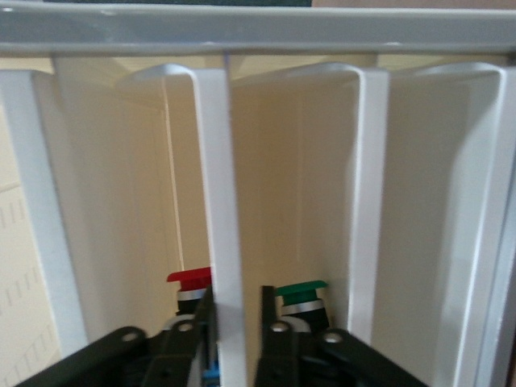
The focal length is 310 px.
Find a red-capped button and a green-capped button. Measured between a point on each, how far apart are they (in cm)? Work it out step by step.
Red-capped button: at (197, 278), depth: about 19.1 cm
Green-capped button: at (296, 293), depth: about 19.8 cm
Gap across the image: about 6.2 cm
Depth gap = 19.8 - 19.1 = 0.7 cm
Distance = sqrt(gap across the image^2 + depth gap^2) = sqrt(6.2^2 + 0.7^2) = 6.2 cm
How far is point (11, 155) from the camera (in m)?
0.207
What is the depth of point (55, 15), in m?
0.097
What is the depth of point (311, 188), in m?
0.214
